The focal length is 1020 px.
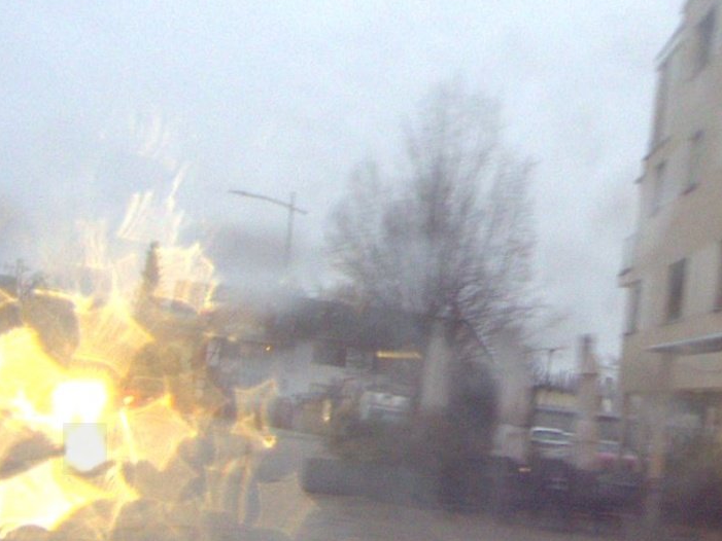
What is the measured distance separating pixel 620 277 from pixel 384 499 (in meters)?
18.3

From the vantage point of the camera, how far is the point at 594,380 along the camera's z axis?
16461 millimetres

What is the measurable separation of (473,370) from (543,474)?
7689 mm

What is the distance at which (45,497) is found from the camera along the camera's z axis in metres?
14.0

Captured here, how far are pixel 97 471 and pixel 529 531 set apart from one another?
27.3 ft

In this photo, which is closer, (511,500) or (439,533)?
(439,533)

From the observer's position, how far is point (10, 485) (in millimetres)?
15380

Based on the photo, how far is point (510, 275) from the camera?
2260 centimetres

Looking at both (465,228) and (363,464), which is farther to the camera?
(465,228)

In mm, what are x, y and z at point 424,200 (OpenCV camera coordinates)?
(1445, -1472, 22660)

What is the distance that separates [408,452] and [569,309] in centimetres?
740

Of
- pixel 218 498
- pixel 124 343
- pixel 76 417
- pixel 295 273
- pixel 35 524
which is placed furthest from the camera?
pixel 124 343

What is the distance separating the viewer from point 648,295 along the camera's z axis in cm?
2778

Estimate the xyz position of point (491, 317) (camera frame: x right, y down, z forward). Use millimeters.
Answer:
(2699, 893, 20817)

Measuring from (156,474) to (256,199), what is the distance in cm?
1965

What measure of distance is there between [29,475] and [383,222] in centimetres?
893

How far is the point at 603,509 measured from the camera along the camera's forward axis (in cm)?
1416

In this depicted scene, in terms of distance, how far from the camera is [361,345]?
2243 centimetres

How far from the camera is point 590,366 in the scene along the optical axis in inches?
650

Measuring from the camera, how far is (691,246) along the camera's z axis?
2405 centimetres

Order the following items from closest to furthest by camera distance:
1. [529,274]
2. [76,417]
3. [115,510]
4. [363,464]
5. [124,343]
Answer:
[115,510], [363,464], [529,274], [76,417], [124,343]

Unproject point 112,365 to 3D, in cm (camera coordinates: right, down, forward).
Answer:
(-1812, 707, 7982)

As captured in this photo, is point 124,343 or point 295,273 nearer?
point 295,273
